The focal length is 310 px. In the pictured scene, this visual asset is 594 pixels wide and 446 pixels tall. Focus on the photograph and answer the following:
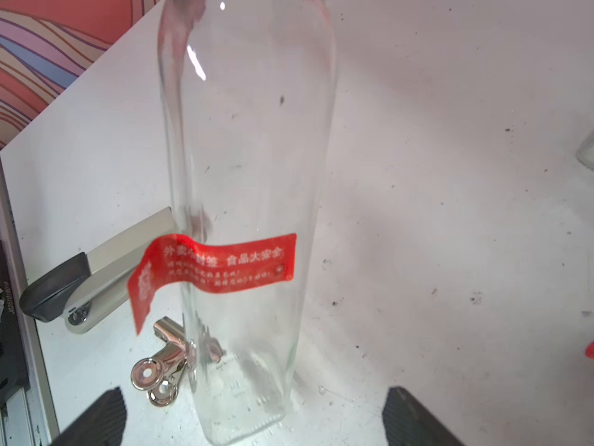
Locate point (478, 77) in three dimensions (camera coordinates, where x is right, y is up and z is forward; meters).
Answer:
(0.150, 0.114, 0.286)

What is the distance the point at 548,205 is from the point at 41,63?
2.152 feet

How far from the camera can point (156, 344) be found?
249 mm

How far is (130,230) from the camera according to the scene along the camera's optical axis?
253 mm

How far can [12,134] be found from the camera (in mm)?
467

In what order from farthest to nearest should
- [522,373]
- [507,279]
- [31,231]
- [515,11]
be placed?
[31,231]
[515,11]
[507,279]
[522,373]

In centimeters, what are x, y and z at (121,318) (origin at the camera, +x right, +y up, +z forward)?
(-16.6, -8.3, 26.7)

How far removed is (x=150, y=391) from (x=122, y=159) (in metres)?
0.257

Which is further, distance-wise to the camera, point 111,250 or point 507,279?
point 111,250

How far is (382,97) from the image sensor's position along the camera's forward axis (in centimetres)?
30.1

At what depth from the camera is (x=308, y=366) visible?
220 mm

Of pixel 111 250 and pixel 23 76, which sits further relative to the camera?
pixel 23 76

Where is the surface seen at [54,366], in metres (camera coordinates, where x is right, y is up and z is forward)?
(-0.235, -0.129, 0.265)

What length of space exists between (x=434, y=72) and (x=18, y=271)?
0.491m

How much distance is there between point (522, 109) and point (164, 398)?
0.347m

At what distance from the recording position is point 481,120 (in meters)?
0.269

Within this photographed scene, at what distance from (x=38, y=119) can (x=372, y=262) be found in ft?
1.761

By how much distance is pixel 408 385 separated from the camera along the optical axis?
204mm

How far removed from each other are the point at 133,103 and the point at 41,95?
0.224m

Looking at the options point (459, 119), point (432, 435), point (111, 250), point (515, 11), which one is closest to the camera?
point (432, 435)

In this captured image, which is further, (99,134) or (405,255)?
(99,134)

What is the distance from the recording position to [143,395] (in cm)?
23.5

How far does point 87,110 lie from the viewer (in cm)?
41.4
